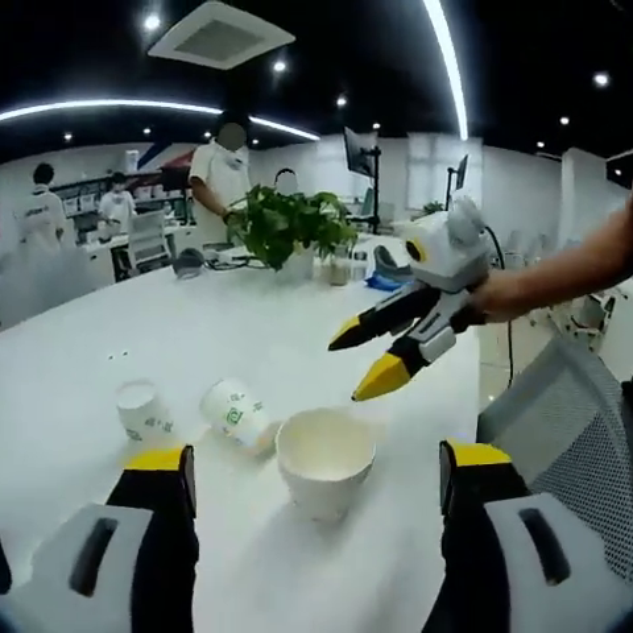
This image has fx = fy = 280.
Query: To get the potted plant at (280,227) to the white paper cup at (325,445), which way does it have to go in the frame: down or up?
[A] down
[B] up
Result: A
Query: Moving the potted plant so it sits at the white paper cup: farther from the camera, or closer to the camera?
[A] closer
[B] farther
Result: A
Query: Is the potted plant thinner than 100 mm across?
[A] Yes
[B] No
Result: B
